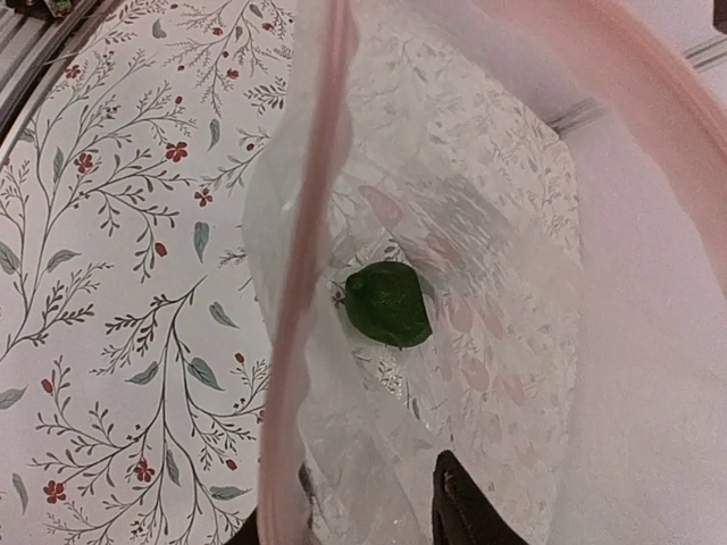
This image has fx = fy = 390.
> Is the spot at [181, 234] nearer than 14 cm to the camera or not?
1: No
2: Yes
1: No
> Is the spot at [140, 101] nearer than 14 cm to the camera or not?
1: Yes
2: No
2: No
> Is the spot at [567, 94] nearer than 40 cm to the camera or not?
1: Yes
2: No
2: No
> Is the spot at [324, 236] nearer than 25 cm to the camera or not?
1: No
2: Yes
1: No
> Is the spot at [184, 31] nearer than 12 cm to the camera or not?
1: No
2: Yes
1: No
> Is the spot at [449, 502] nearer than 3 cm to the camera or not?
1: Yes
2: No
2: No
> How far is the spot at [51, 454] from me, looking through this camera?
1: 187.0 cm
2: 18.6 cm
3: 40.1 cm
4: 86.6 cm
2: 18.6 cm
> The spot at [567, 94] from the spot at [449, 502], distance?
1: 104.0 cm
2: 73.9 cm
2: 73.9 cm
